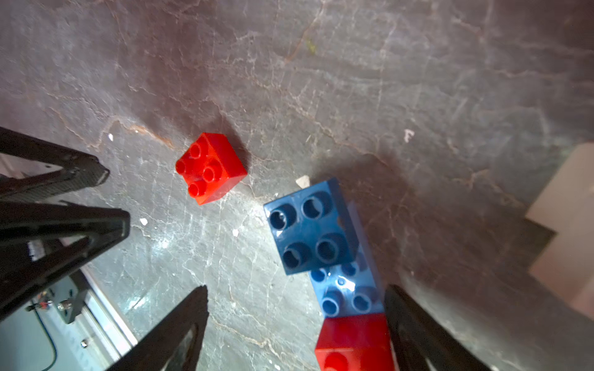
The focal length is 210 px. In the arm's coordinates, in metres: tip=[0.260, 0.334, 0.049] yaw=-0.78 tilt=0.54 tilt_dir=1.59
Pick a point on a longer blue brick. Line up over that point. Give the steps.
Longer blue brick: pixel (349, 290)
Going straight down, the gripper lands at: (318, 264)
Error right in the image ≈ 0.021 m
Error up in the image ≈ 0.003 m
Image right, in the arm's axes = (cos(yaw), sin(yaw)) = (cos(-0.78), sin(-0.78)) = (0.711, -0.703)
Image up, in the arm's axes = (-sin(yaw), cos(yaw)) = (0.703, 0.711)
Move = error right * image right + error up * image up = 0.021 * (0.711, -0.703) + 0.003 * (0.703, 0.711) = (0.017, -0.013) m
New position = tip + move = (0.260, 0.334) + (0.017, -0.013) = (0.277, 0.321) m
Distance to move = sqrt(0.017^2 + (-0.013)^2) = 0.021 m
Already lined up (within 0.02 m)? 0.021 >= 0.02, so no
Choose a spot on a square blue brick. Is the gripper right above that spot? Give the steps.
Square blue brick: pixel (308, 228)
Going straight down, the gripper lands at: (318, 264)
Error right in the image ≈ 0.007 m (measured parallel to the ground, though from here the point appears left of the landing spot)
Error up in the image ≈ 0.034 m
Image right, in the arm's axes = (cos(yaw), sin(yaw)) = (cos(-0.78), sin(-0.78)) = (0.711, -0.703)
Image up, in the arm's axes = (-sin(yaw), cos(yaw)) = (0.703, 0.711)
Move = error right * image right + error up * image up = 0.007 * (0.711, -0.703) + 0.034 * (0.703, 0.711) = (0.029, 0.019) m
New position = tip + move = (0.260, 0.334) + (0.029, 0.019) = (0.289, 0.353) m
Distance to move = sqrt(0.029^2 + 0.019^2) = 0.035 m
Lined up (within 0.02 m)? 0.035 >= 0.02, so no
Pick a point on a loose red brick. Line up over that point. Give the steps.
Loose red brick: pixel (210, 168)
Going straight down, the gripper lands at: (318, 264)
Error right in the image ≈ -0.058 m
Error up in the image ≈ 0.055 m
Image right, in the arm's axes = (cos(yaw), sin(yaw)) = (cos(-0.78), sin(-0.78)) = (0.711, -0.703)
Image up, in the arm's axes = (-sin(yaw), cos(yaw)) = (0.703, 0.711)
Move = error right * image right + error up * image up = -0.058 * (0.711, -0.703) + 0.055 * (0.703, 0.711) = (-0.003, 0.080) m
New position = tip + move = (0.260, 0.334) + (-0.003, 0.080) = (0.257, 0.414) m
Distance to move = sqrt((-0.003)^2 + 0.080^2) = 0.080 m
Already lined up (within 0.02 m)? 0.080 >= 0.02, so no
